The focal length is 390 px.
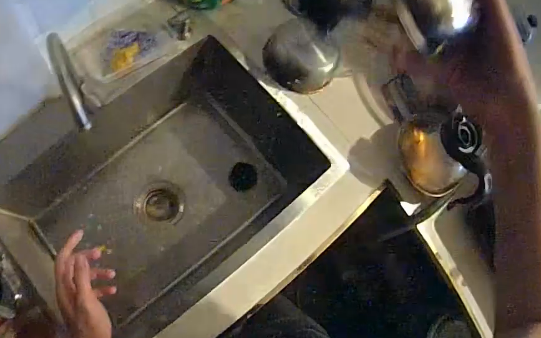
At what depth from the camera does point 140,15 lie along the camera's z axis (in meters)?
0.65

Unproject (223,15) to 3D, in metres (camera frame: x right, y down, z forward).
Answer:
(-0.085, -0.317, 0.748)

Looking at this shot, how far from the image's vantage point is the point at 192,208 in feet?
2.77

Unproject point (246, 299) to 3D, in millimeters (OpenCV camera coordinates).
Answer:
(-35, 218, 621)

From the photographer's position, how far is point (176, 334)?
57.4 cm

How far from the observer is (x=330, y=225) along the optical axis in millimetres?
685

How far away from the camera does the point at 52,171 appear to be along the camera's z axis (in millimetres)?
681

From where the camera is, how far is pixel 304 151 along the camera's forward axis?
925mm

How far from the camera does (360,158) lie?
0.73 meters

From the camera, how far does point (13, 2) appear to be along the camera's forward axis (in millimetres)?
445

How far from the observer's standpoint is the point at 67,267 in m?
0.45

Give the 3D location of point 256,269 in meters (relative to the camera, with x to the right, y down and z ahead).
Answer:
(-0.021, 0.167, 0.632)
